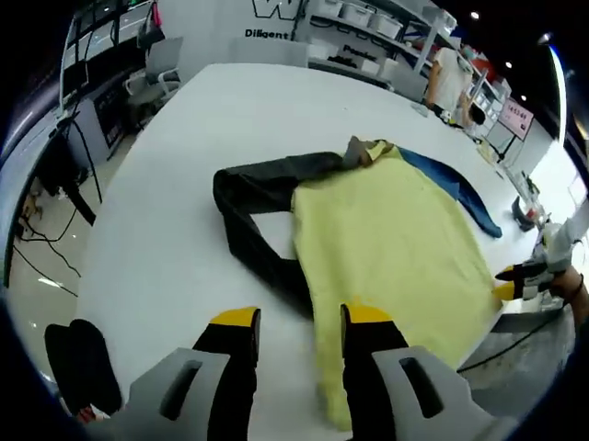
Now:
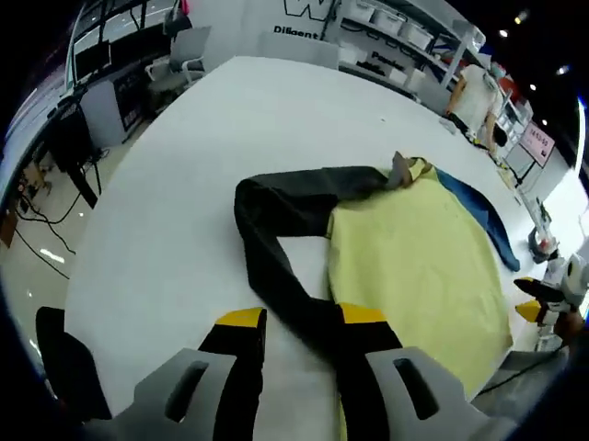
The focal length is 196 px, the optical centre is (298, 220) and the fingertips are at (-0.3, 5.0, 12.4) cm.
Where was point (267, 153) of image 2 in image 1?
[240, 150]
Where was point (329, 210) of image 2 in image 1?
[291, 190]
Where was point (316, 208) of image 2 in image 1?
[280, 188]
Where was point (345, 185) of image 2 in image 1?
[307, 168]
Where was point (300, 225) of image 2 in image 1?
[268, 203]
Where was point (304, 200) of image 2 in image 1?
[270, 183]
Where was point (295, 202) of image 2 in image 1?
[263, 185]
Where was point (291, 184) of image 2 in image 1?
[258, 170]
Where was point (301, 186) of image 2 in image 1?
[267, 172]
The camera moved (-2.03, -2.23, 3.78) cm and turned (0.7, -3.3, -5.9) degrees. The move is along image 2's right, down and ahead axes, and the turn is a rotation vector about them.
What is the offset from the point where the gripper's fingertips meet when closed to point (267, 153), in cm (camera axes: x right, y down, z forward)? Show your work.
Match in image 1: (240, 150)
Lens distortion: small
With the camera's turn undone = (240, 150) rotated by (-0.7, 3.3, 5.9) degrees = (259, 149)
Parallax in x = 259 − 267 = -8 px, too small to triangulate
Estimated depth ≈ 23.4 cm
Right of the camera ≈ -4.0 cm
Down from the camera ≈ -8.4 cm
From the fingertips = (right, down, depth) − fingertips = (-4.0, -8.4, 23.4) − (-0.3, 5.0, 12.4) = (-3.7, -13.4, 11.0) cm
Between the fingers? no
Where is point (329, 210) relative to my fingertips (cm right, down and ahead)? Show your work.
Match in image 1: (291, 190)
Lens distortion: small
With the camera's turn undone = (291, 190) rotated by (-0.7, 3.3, 5.9) degrees = (305, 192)
Parallax in x = 305 − 329 = -24 px
Pixels from centre = 305 − 298 = 7 px
Depth = (focal length × move right − pixels from centre × move ahead) / parallax = (196 × (-2.03) − 7 × 3.78) / (-24) = (-397.88 − 26.46) / (-24) = -424.34 / (-24) = 17.7 cm
Right of the camera = (x − centre x) × depth / focal length = (329 − 298) × 17.7 / 196 = 2.8 cm
Down from the camera = (y − centre y) × depth / focal length = (210 − 220) × 17.7 / 196 = -0.9 cm
From the fingertips = (right, down, depth) − fingertips = (2.8, -0.9, 17.7) − (-0.3, 5.0, 12.4) = (3.1, -5.9, 5.3) cm
Between the fingers? no
